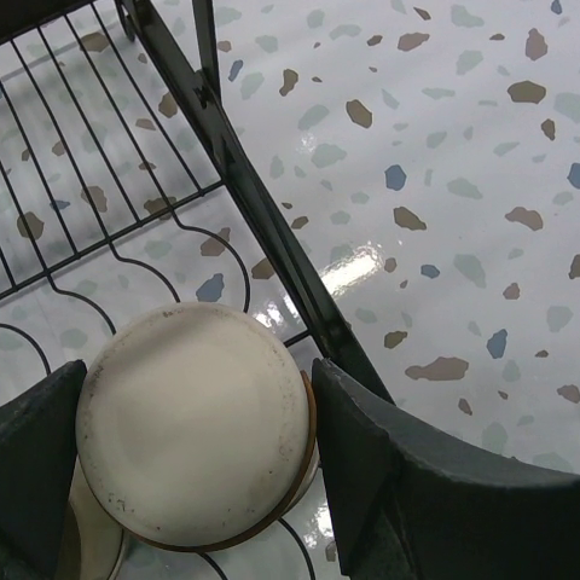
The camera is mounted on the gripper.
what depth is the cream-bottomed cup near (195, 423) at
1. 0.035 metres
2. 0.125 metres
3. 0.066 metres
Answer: 2
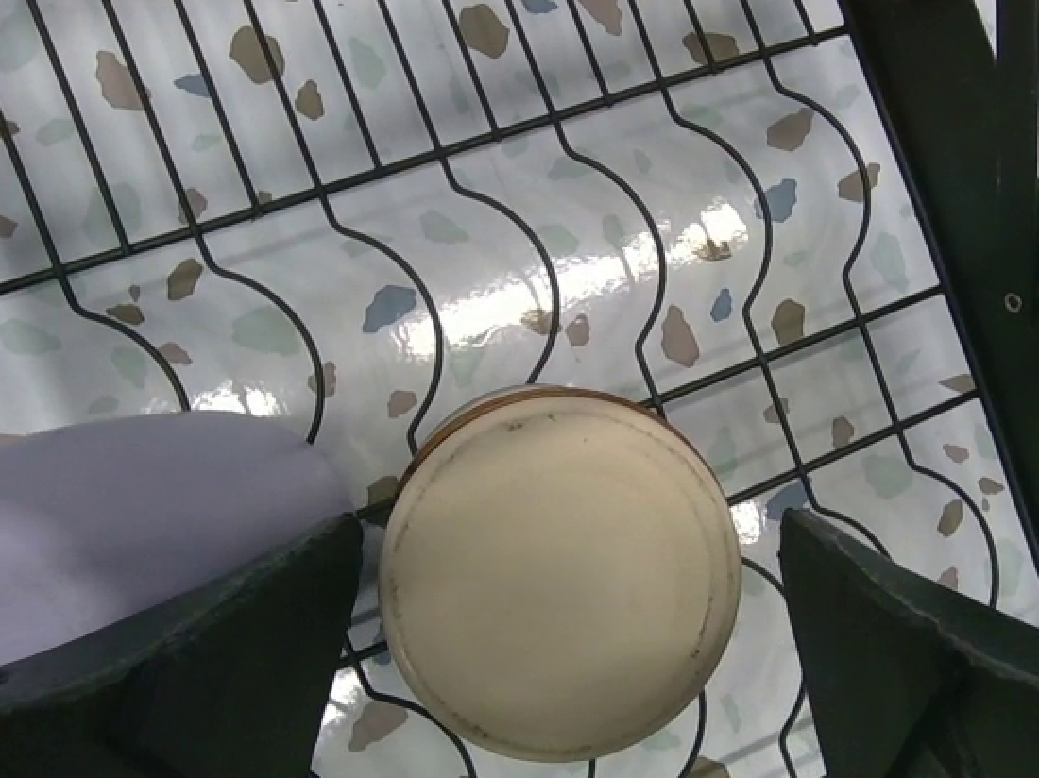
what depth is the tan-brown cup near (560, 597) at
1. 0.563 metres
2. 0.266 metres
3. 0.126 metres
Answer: 3
